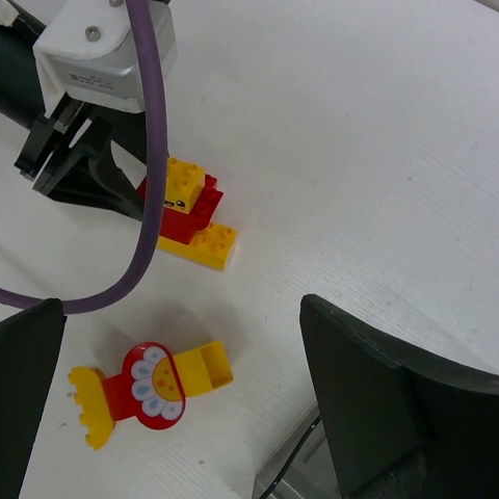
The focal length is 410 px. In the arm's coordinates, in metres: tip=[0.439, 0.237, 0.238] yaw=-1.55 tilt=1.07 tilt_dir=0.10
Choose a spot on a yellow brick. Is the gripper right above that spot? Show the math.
Yellow brick: pixel (185, 176)
Going straight down, the gripper lands at: (226, 321)
Error right in the image ≈ -0.021 m
Error up in the image ≈ 0.100 m
Image right, in the arm's axes = (cos(yaw), sin(yaw)) = (cos(-1.55), sin(-1.55)) = (0.021, -1.000)
Image up, in the arm's axes = (-sin(yaw), cos(yaw)) = (1.000, 0.021)
Move = error right * image right + error up * image up = -0.021 * (0.021, -1.000) + 0.100 * (1.000, 0.021) = (0.100, 0.023) m
Goal = tip + move = (0.439, 0.237) + (0.100, 0.023) = (0.539, 0.260) m
Length of the move = sqrt(0.100^2 + 0.023^2) = 0.103 m
Lined up (within 0.02 m)? 0.103 >= 0.02, so no
